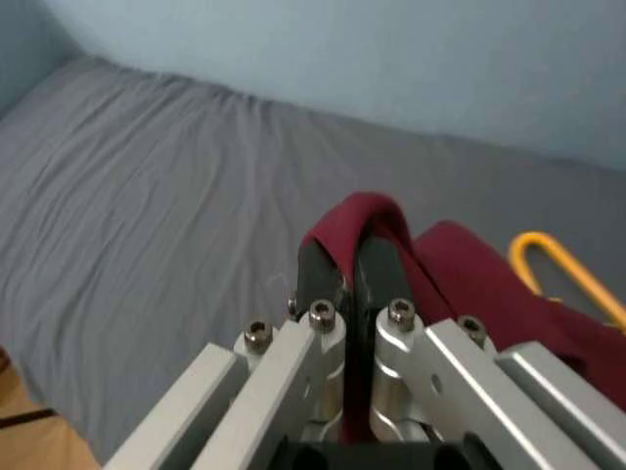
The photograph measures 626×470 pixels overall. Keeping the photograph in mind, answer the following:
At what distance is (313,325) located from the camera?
89mm

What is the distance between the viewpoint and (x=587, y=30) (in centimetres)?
33.7

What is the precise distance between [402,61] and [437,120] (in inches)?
3.40

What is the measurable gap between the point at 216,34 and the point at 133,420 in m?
0.523

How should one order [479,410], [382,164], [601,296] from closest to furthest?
1. [479,410]
2. [601,296]
3. [382,164]

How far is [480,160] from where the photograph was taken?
0.439 m

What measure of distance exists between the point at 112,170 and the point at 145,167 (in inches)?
3.06

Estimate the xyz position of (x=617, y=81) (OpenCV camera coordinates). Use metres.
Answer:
(0.341, -0.130, 0.348)

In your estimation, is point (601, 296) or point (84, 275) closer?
point (601, 296)

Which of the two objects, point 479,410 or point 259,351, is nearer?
point 479,410

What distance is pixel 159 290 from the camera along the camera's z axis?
483 millimetres

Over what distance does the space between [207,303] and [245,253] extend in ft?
0.243

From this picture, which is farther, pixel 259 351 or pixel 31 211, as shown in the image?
pixel 31 211

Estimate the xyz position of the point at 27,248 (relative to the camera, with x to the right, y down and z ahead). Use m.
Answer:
(-0.533, 0.015, 0.592)

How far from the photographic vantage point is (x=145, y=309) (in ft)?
1.557

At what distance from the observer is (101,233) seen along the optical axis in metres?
0.562

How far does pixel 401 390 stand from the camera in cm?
8.9

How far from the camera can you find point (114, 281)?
0.511m

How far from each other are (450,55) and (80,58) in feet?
3.360

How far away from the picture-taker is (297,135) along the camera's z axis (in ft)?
1.781

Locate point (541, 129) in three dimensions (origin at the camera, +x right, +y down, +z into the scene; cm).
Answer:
(30.5, -10.7, 41.3)

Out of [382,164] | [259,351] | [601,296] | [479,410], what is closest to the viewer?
[479,410]

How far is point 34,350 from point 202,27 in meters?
0.517
